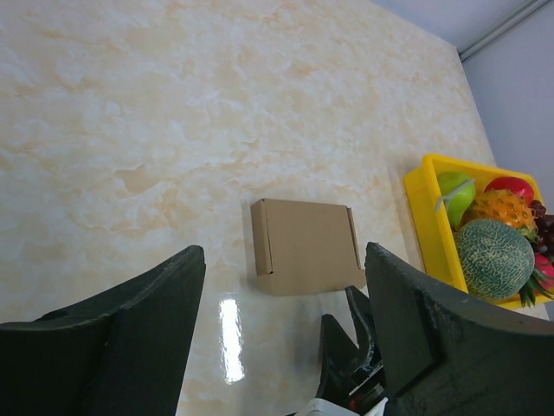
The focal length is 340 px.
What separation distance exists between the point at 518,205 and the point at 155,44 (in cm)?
58.2

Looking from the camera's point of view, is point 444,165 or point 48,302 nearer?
point 48,302

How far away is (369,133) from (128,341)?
53.5cm

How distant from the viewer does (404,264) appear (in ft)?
0.377

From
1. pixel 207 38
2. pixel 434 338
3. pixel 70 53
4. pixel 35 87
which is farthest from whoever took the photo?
pixel 207 38

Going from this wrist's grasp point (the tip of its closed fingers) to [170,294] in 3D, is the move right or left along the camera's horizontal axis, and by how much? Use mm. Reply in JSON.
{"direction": "left", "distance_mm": 35}

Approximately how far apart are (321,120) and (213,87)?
0.170 m

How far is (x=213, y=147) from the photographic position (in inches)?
15.49

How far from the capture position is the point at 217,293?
0.342 metres

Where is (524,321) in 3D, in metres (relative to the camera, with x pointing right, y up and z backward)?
(0.049, -0.022, -0.067)

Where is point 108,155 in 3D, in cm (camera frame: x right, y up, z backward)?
(-16.9, 5.2, -32.8)

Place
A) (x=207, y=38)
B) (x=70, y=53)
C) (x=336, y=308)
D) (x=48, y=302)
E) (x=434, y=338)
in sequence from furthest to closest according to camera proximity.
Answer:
(x=207, y=38) → (x=336, y=308) → (x=70, y=53) → (x=48, y=302) → (x=434, y=338)

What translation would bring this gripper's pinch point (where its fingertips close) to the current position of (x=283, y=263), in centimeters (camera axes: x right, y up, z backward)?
(0.1, -4.0, -21.4)

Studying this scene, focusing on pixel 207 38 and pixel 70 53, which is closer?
pixel 70 53

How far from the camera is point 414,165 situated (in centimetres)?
59.9

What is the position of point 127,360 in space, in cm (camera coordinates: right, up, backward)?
(-3.6, -3.5, -7.8)

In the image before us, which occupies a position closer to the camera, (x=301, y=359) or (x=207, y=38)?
(x=301, y=359)

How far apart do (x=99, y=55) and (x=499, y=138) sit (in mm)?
876

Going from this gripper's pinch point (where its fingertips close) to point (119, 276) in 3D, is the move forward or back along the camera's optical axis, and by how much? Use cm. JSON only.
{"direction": "forward", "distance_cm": 15.1}

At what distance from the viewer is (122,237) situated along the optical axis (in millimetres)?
311

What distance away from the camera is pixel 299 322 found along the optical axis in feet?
1.246

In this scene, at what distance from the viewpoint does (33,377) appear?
5.4cm

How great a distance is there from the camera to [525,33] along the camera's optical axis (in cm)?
79.8

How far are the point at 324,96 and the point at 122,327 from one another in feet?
1.661

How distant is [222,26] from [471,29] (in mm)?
705

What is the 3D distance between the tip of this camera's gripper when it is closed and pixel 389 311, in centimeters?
5.3

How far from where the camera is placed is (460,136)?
73.0 centimetres
